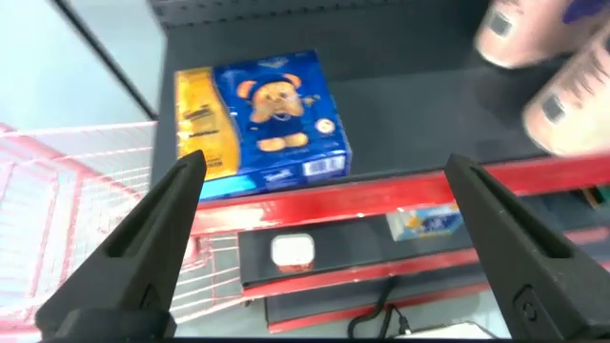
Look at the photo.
In this shot, the vertical image direction of the red shelf lip with respect to the blue box at [257, 115] is down.
The direction the red shelf lip must move sideways to be horizontally centred in the image is left.
Horizontal move in the image needed to bring the red shelf lip to the blue box at [257, 115]: left.
